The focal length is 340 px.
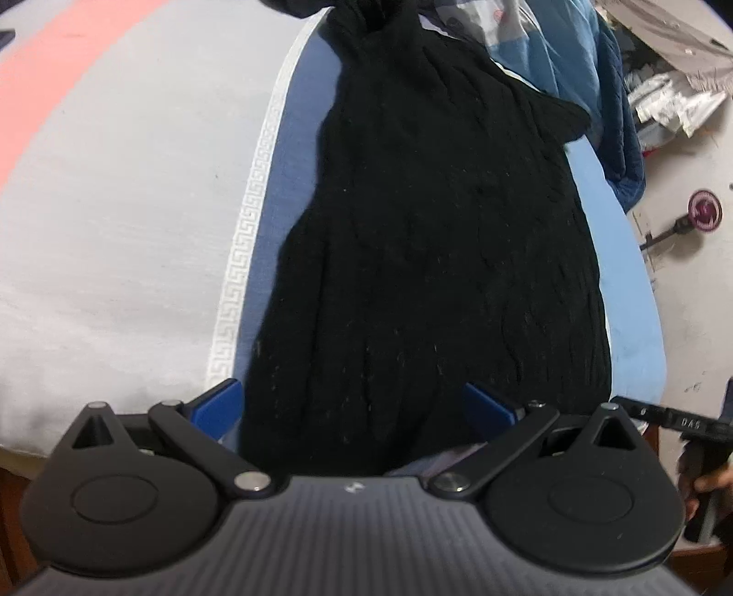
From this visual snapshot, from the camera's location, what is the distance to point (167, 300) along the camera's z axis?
0.15 m

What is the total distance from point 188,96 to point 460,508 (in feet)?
0.90

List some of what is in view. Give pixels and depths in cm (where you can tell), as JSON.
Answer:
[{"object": "black knit garment", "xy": [426, 239]}, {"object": "wall", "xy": [708, 162]}, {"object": "striped bedspread", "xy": [115, 220], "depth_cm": 14.8}, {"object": "blue quilt", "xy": [582, 60]}]

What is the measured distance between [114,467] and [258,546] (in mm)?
38

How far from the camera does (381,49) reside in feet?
0.96

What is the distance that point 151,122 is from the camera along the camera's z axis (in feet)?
0.58

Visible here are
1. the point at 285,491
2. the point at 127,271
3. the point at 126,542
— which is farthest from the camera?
the point at 127,271

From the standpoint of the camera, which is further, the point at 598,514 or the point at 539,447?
the point at 539,447

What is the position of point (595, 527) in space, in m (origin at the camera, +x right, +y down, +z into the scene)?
(0.042, 0.040, 0.038)

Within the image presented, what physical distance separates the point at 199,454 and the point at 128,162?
18.2cm

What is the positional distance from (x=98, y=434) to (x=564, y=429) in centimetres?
13.4

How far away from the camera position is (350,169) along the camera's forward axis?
22.6cm

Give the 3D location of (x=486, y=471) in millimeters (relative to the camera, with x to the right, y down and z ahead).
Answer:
(27, 36, 62)

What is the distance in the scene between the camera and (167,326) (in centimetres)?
14.7

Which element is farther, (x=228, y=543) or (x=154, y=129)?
(x=154, y=129)

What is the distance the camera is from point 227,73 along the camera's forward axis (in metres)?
0.22

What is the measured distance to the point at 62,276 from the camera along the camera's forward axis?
12.6 centimetres

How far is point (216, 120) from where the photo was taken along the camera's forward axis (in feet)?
0.65
